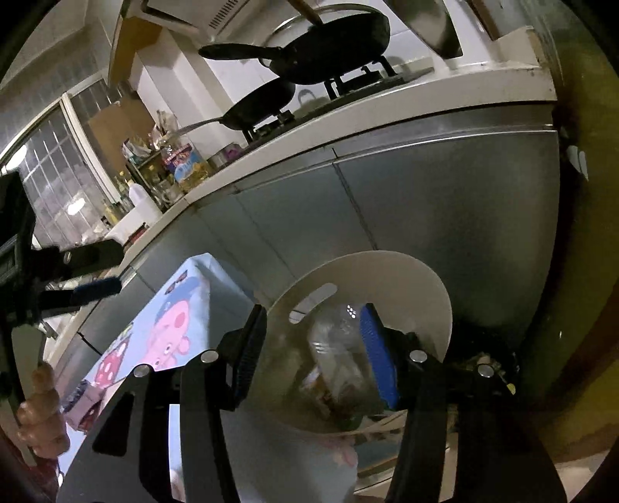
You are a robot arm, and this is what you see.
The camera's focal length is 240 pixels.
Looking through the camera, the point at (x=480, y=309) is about 42.1 cm away.
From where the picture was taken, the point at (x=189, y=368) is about 6.9 cm away.
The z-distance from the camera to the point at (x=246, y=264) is 102.9 cm.
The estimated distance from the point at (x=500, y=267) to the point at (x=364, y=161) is 30.6 cm.
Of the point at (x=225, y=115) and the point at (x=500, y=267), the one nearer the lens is the point at (x=500, y=267).
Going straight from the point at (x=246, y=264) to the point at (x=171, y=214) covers 39.8 cm.
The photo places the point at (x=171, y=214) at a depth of 86.2 cm.
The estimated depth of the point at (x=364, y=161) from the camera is 36.2 cm.
